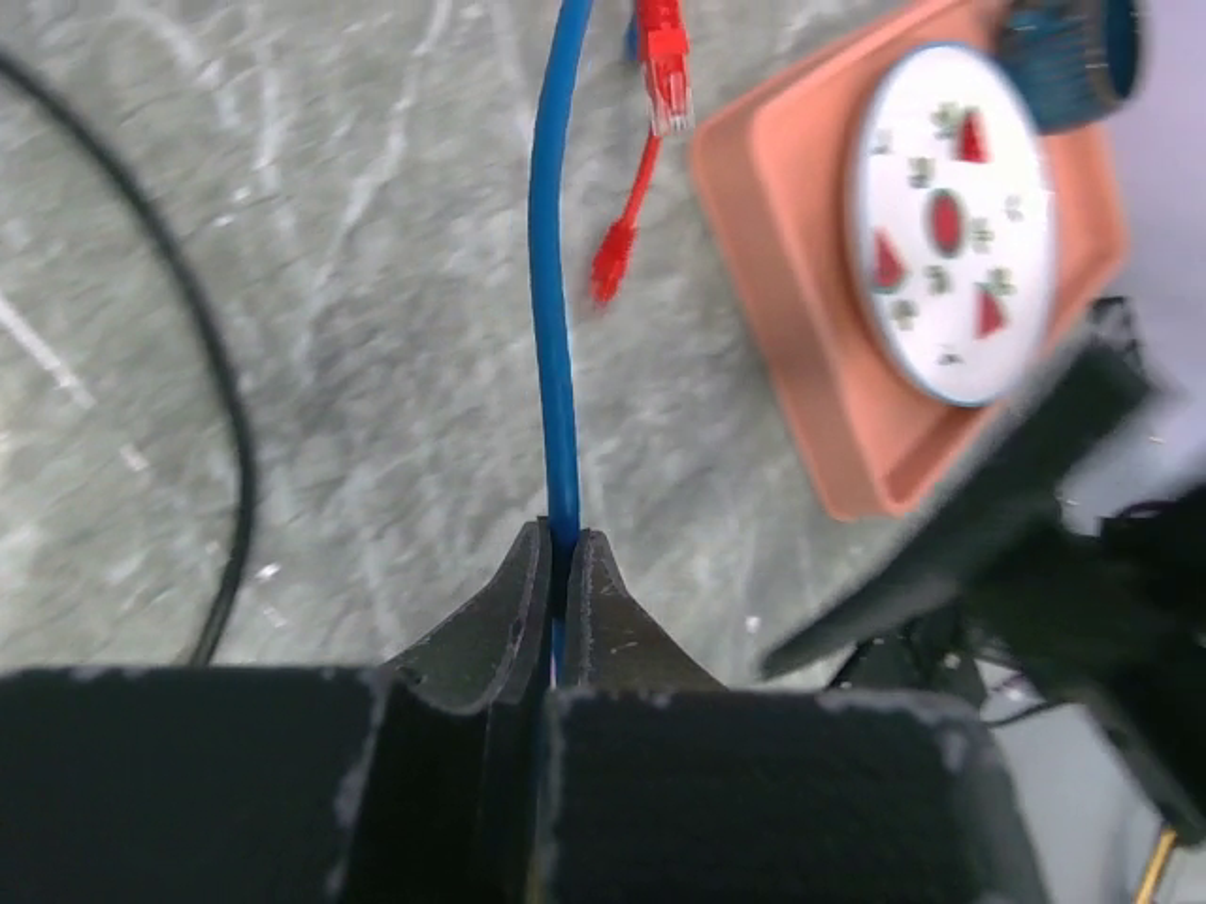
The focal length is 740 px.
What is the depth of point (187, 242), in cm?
24.2
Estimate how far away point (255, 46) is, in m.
0.250
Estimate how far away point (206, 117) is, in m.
0.243
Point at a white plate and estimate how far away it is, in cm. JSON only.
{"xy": [952, 206], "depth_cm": 43.8}
